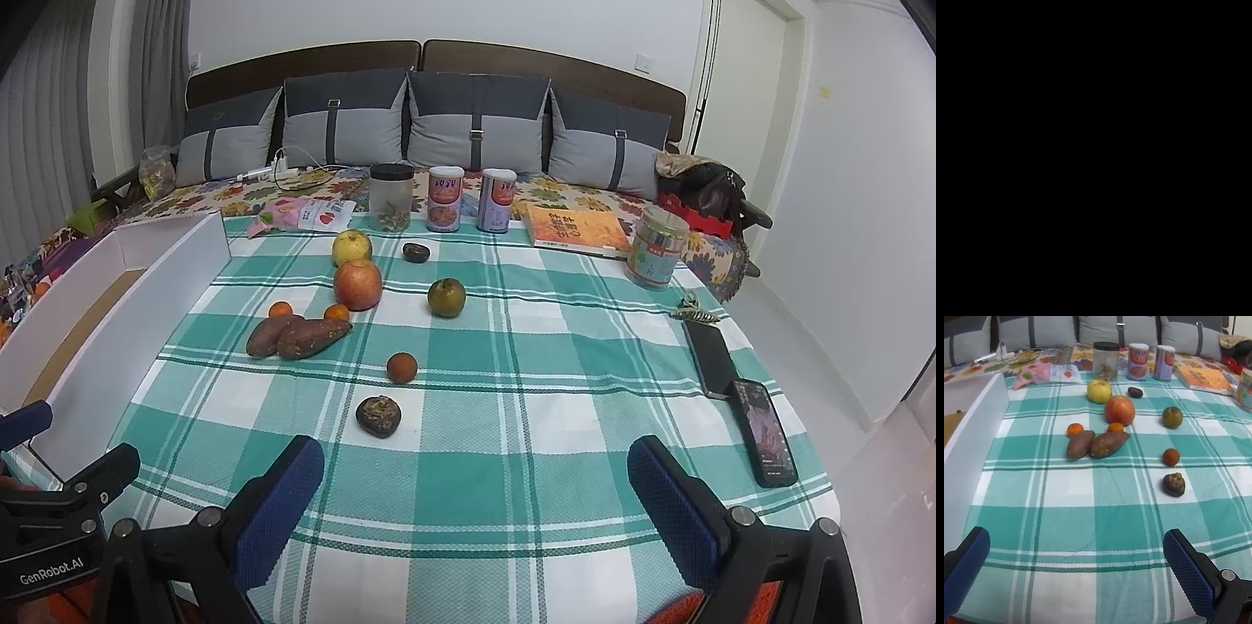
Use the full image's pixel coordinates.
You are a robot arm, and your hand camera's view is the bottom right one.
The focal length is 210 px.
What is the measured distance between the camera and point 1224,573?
2.75 inches

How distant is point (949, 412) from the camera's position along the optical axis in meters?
0.487

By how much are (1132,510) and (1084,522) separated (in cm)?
7.3

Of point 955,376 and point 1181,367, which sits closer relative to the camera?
point 1181,367

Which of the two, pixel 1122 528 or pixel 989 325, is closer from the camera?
pixel 1122 528

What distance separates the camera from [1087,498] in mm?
317

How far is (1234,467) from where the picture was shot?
1.233ft

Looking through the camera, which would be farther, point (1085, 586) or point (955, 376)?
point (955, 376)

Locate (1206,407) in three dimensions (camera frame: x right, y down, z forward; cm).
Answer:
(32.5, -18.0, 54.0)

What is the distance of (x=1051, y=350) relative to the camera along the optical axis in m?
1.173

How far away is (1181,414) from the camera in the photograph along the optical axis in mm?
432

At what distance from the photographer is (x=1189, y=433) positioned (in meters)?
0.447

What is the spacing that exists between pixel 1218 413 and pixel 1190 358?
1004mm

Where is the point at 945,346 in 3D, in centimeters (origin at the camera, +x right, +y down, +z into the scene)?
(-108.5, -92.1, 102.7)

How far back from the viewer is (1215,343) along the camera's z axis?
3.906ft

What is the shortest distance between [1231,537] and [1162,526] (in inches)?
4.77

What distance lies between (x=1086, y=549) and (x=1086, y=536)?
1.9cm
